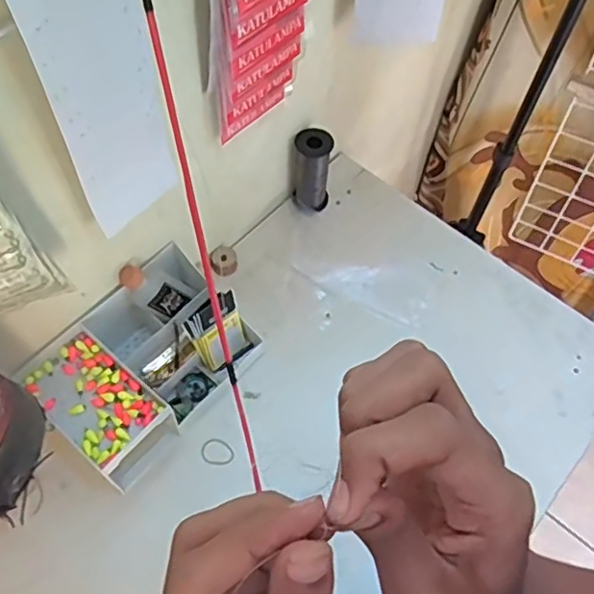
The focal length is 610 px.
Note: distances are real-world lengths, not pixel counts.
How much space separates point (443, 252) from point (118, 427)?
0.469m

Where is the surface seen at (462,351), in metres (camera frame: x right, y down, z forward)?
(0.207, 0.068, 0.763)

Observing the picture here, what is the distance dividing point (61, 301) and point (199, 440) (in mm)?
213

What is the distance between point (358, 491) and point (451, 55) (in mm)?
985

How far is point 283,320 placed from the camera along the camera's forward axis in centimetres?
76.7

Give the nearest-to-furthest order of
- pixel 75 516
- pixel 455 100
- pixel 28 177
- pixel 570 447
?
pixel 28 177 < pixel 75 516 < pixel 570 447 < pixel 455 100

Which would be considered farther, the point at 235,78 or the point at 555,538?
the point at 555,538

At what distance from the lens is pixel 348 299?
0.786 meters

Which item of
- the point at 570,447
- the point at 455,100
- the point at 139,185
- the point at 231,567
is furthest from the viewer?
the point at 455,100

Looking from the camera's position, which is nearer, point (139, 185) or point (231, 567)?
point (231, 567)

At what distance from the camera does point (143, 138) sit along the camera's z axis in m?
0.525

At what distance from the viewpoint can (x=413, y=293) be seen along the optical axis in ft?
2.591

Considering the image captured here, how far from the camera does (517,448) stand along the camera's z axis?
72.6 cm

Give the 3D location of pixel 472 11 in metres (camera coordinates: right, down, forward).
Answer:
(0.276, -0.450, 0.964)

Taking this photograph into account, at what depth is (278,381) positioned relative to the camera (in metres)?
0.734

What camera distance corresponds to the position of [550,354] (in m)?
0.747

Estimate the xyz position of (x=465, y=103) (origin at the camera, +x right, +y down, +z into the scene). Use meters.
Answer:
(0.301, -0.345, 1.091)

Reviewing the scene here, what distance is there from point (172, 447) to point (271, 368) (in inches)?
5.77

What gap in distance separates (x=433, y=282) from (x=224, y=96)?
36.8cm

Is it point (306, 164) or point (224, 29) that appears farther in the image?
point (306, 164)

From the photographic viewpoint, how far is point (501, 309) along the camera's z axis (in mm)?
777

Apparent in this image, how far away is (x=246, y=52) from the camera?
0.554m

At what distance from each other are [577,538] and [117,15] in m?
1.333
